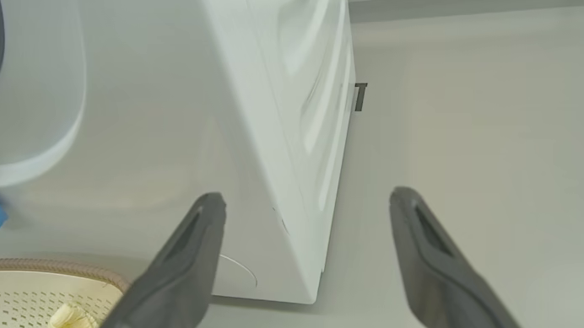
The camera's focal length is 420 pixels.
[request] Estimate, in the real 3D scene, the distance from the washing machine at column 174, row 56 to pixel column 539, row 163.
[reply] 52.2cm
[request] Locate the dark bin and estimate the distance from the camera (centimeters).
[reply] not in frame
